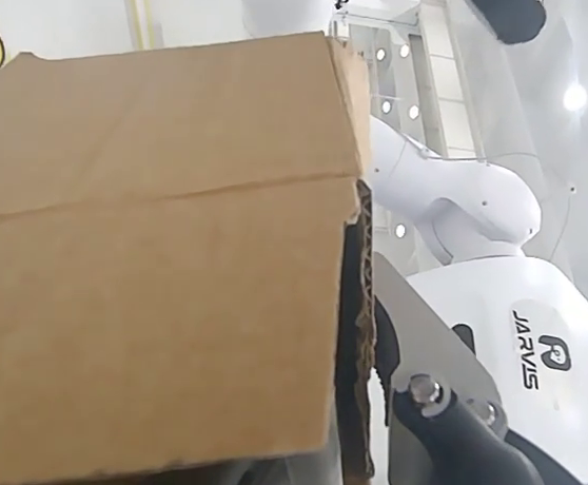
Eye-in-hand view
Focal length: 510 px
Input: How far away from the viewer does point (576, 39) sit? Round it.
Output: 470 centimeters.
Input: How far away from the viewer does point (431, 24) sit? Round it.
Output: 639 centimeters.
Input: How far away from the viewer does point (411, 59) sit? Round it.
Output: 648 centimeters.
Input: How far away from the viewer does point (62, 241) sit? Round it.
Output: 8 centimeters.
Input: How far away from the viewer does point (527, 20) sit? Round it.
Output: 19 centimeters.
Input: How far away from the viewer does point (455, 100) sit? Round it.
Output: 605 centimeters.
